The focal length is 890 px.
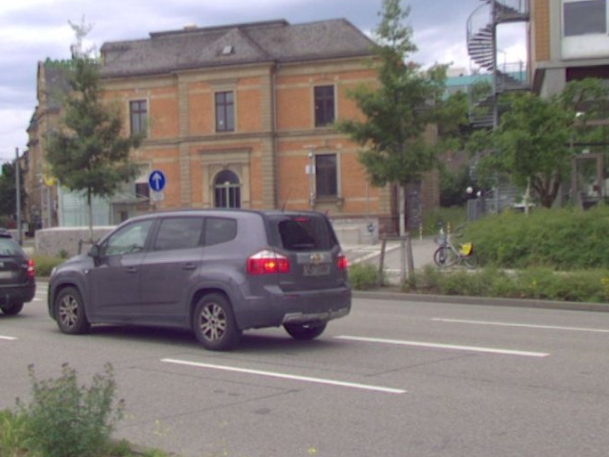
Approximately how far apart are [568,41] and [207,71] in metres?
22.7

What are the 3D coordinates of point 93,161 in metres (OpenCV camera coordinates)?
(-6.31, -1.94, 26.04)

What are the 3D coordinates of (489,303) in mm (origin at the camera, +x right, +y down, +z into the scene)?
(3433, 1374, 17315)

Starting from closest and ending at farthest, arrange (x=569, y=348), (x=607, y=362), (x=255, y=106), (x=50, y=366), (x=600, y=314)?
(x=50, y=366), (x=607, y=362), (x=569, y=348), (x=600, y=314), (x=255, y=106)

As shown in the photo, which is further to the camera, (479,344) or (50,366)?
(479,344)

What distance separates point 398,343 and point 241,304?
2.70m

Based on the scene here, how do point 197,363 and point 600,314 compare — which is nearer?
point 197,363

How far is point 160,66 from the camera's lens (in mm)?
57549

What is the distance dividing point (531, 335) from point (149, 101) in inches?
1849

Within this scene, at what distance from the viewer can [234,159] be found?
54676 mm

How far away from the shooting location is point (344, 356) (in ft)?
33.9

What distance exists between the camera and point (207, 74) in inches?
2158

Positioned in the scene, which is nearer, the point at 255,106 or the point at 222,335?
the point at 222,335

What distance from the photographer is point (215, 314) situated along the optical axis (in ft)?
32.9

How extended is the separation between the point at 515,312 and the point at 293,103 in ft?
130

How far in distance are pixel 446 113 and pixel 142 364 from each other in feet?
36.5

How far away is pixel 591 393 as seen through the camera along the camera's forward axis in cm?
784

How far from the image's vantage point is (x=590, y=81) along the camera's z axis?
1626 inches

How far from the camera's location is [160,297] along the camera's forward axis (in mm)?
10594

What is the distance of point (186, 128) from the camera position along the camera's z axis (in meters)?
55.4

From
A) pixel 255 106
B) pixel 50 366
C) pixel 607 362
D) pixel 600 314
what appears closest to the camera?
pixel 50 366

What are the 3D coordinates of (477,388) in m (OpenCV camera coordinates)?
(1.49, 1.36, 8.00)

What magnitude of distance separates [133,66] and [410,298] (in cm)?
4379
